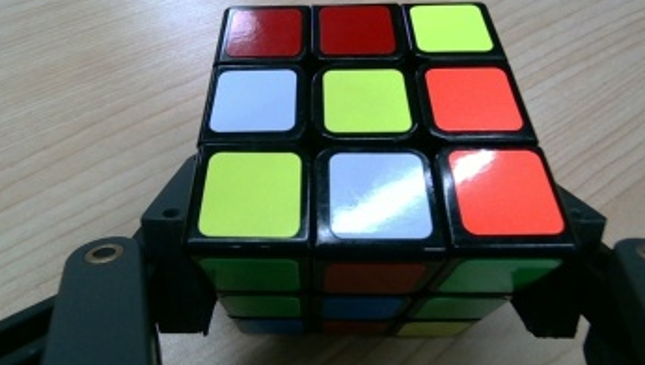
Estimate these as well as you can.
[request] Give me the range from the camera to the puzzle cube at [371, 133]. Reply in plain English.
[reply] The camera is 6.7 cm from the puzzle cube at [371, 133].
[request] distance from camera to point [576, 107]? Reply in plain English.
[reply] It's about 14.5 cm away.
[request] Please tell me the depth of point [278, 19] as seen from the camera. Reply in plain English.
[reply] The camera is 8.0 cm from point [278, 19].
[request] What's the distance between the puzzle cube at [371, 133] and point [23, 233]? Reply in plain English.
[reply] Roughly 11.3 cm in a straight line.
[request] I need to know which is nearer the camera, point [351, 159] or point [625, 49]. Reply in plain English.
[reply] Point [351, 159] is the nearer one.
[request] Camera-to-point [351, 43] range? Reply in plain English.
[reply] Close to 7.7 cm.
[request] Work out how far point [23, 233] is from the camera's viewpoint. Reply in plain English.
[reply] Maybe 11.8 cm.
[request] Camera distance of point [418, 168]? Reply in plain English.
[reply] About 6.4 cm from the camera.
